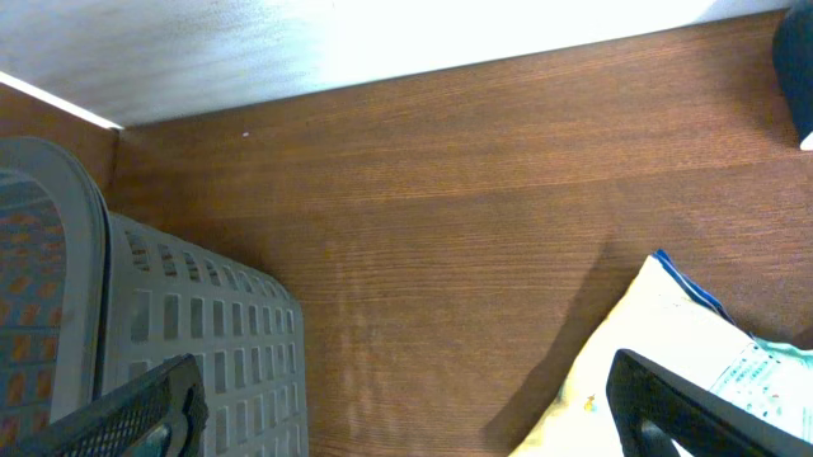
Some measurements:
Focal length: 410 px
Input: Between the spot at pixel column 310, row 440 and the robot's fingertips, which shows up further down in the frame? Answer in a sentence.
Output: The spot at pixel column 310, row 440 is further down in the frame.
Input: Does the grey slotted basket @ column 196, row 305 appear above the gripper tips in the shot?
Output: Yes.
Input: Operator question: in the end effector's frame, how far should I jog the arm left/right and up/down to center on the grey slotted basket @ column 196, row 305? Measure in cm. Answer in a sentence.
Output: Aligning the claw with the grey slotted basket @ column 196, row 305 in gripper coordinates takes 15.0 centimeters left and 10.4 centimeters down.
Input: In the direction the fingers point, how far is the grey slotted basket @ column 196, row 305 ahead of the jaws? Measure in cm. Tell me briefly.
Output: 16.7 centimeters forward.
